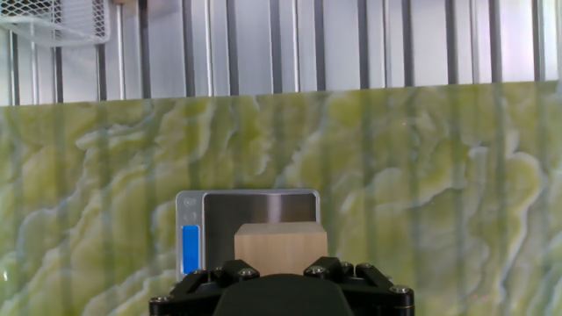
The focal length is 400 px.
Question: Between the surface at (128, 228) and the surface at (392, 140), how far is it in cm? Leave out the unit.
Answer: 25.4

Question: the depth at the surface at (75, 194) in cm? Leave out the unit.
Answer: 36.1

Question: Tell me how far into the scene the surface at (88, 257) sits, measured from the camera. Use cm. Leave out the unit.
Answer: 36.2

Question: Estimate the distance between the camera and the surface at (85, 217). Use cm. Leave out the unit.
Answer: 36.2

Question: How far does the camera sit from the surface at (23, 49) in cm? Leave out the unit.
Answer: 36.2

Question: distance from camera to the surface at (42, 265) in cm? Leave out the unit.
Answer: 36.2

